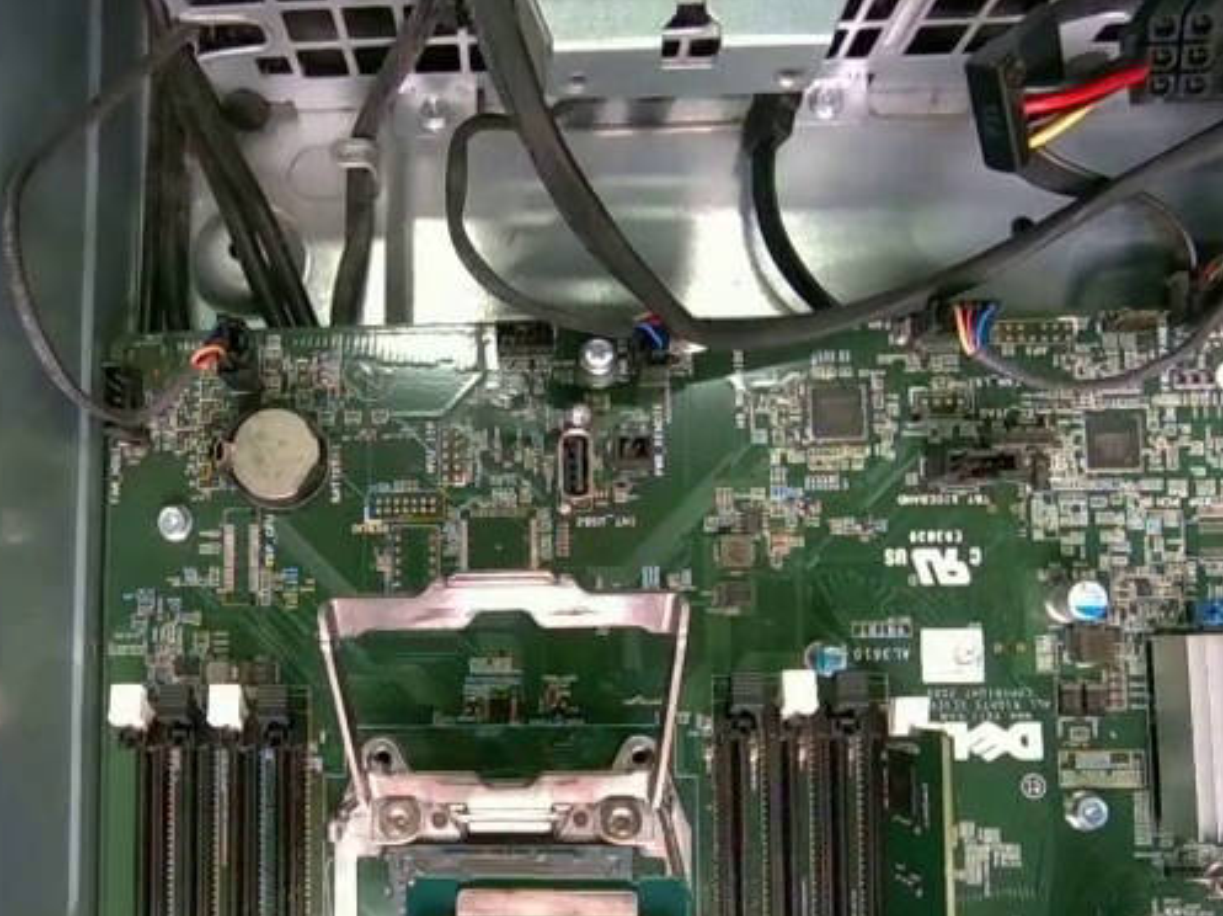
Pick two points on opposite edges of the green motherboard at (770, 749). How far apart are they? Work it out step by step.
Physical span: about 22.3 cm
Edge pixels: (107, 749), (1155, 749)
Span in pixels = 1155 - 107 = 1048 px
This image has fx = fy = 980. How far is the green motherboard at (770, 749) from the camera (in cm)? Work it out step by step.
Depth = focal length * physical span / span in pixels = 980 * 22.3 / 1048 = 20.9 cm
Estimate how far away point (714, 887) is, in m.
0.204
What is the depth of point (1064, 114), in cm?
17.6
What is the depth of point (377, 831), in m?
0.205
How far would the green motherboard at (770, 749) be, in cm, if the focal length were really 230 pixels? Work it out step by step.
Depth = focal length * physical span / span in pixels = 230 * 22.3 / 1048 = 4.9 cm
